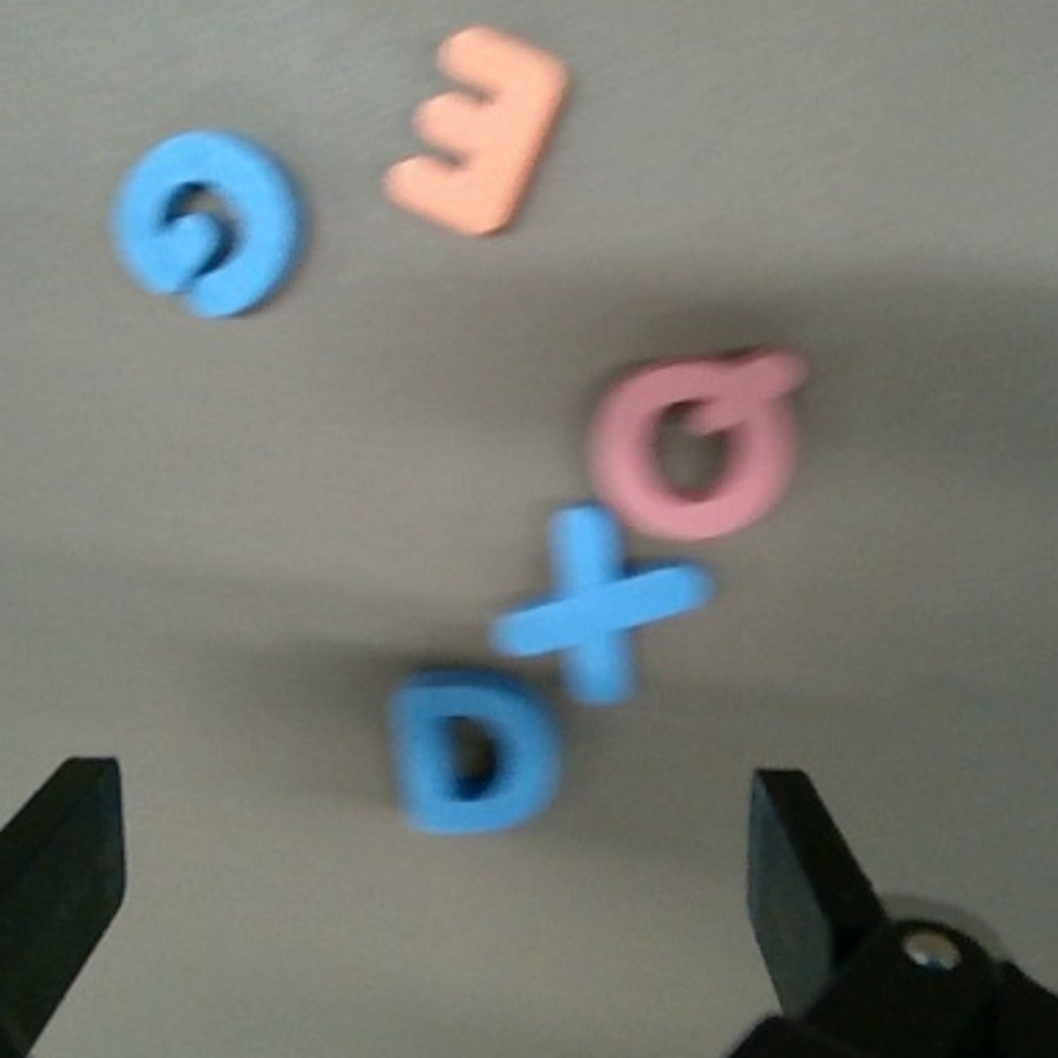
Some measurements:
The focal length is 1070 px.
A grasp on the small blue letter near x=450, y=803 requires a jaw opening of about 0.031 meters.
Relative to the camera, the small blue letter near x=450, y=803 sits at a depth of 0.206 meters.
